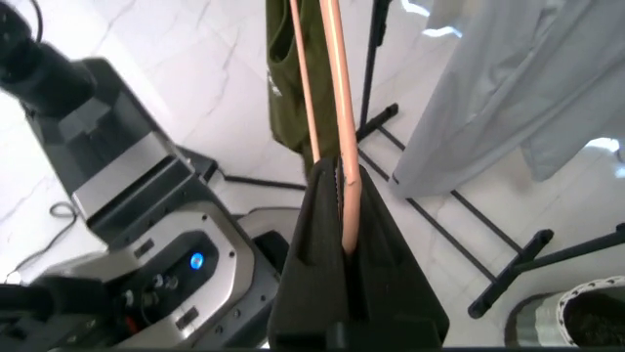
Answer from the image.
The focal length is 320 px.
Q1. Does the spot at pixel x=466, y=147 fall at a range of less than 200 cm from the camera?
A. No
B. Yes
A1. B.

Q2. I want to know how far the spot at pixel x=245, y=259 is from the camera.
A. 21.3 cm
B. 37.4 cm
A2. B.

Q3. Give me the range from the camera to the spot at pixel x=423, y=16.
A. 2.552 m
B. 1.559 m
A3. B.

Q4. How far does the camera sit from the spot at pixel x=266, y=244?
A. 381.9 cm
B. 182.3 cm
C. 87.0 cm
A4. C.

